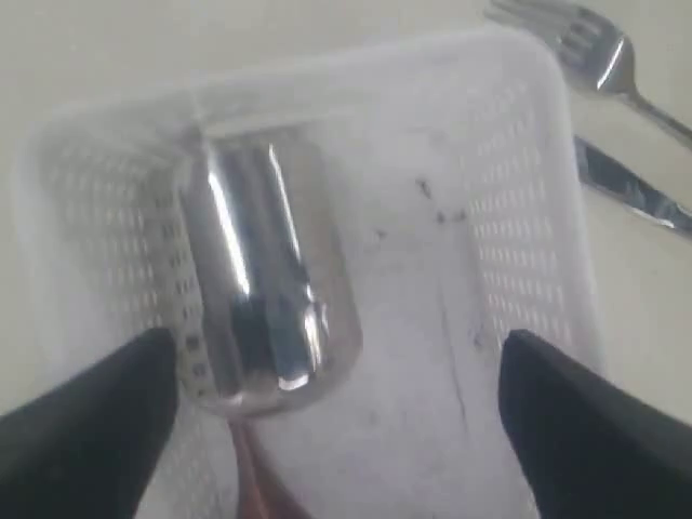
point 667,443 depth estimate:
3 in
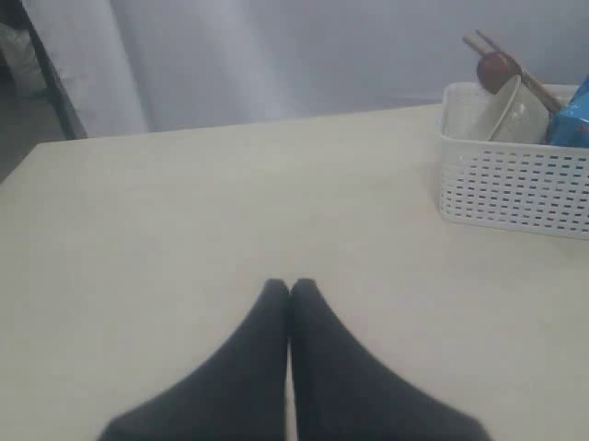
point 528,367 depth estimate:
13 in
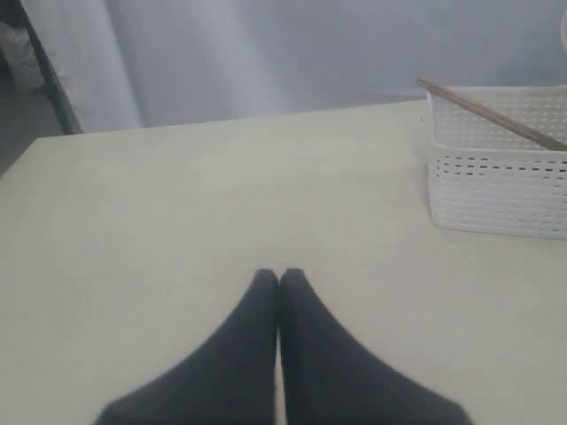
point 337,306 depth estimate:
15 in
